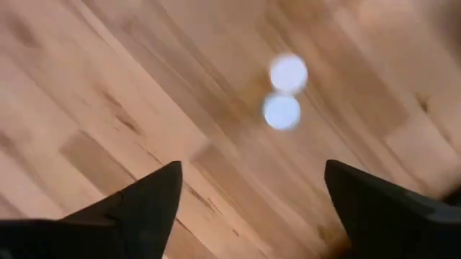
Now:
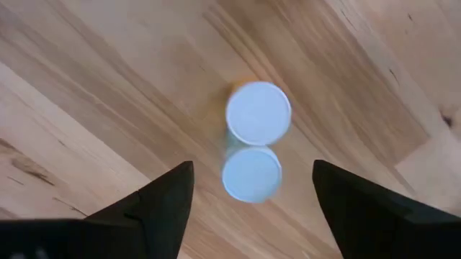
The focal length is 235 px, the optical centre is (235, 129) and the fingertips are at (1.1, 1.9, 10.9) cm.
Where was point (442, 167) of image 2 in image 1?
[421, 142]
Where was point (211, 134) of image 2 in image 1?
[251, 106]
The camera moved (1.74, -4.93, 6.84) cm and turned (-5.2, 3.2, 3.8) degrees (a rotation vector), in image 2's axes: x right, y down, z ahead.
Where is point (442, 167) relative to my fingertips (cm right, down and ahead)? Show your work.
In image 1: (421, 142)
Lens distortion: small
Without the rotation = (421, 142) rotated by (5.2, -3.2, -3.8) degrees = (401, 109)
Shift in y = 109 − 167 = -58 px
Pixels from centre = 109 − 129 = -20 px
Depth = (focal length × move down − pixels from centre × move ahead) ÷ shift = (235 × (-4.93) − (-20) × 6.84) ÷ (-58) = (-1158.55 − (-136.8)) ÷ (-58) = -1021.75 ÷ (-58) = 17.6 cm
Right of the camera ≈ 15.8 cm
Down from the camera ≈ 2.9 cm
From the fingertips = (right, down, depth) − fingertips = (15.8, 2.9, 17.6) − (1.1, 1.9, 10.9) = (14.7, 1.0, 6.7) cm
If I closed now, would that point be between the fingertips? no
